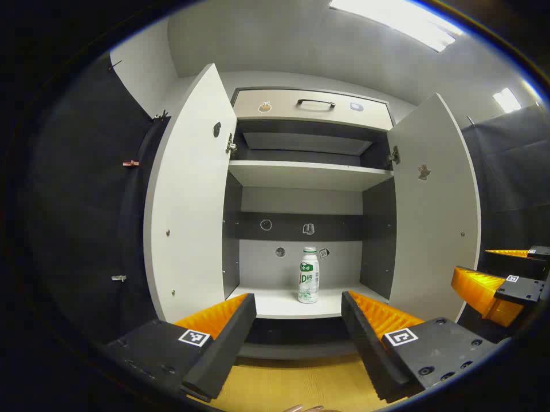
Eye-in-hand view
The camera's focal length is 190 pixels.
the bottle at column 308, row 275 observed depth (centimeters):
49.2
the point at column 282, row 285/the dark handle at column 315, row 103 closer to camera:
dark handle at column 315, row 103
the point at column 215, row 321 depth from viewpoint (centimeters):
9.9
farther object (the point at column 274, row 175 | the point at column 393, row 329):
point at column 274, row 175
